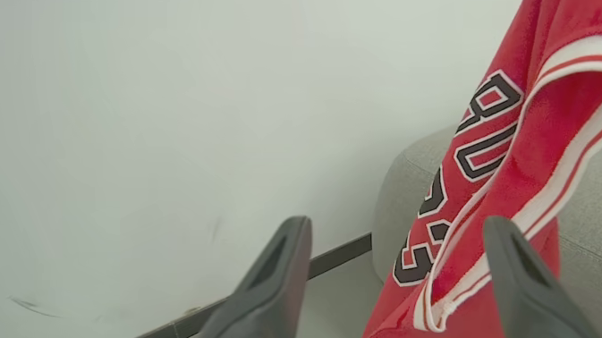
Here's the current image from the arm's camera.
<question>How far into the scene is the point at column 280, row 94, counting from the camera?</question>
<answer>75.5 cm.</answer>
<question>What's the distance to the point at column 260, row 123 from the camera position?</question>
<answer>75.5 cm.</answer>
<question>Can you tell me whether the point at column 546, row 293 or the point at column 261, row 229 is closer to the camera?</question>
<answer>The point at column 546, row 293.</answer>
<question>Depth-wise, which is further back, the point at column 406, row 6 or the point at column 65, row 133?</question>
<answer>The point at column 406, row 6.</answer>
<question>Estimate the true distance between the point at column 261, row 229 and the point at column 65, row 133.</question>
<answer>33.4 cm.</answer>
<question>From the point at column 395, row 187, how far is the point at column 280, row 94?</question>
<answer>25.4 cm.</answer>
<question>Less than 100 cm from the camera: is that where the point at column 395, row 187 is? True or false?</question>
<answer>True.</answer>
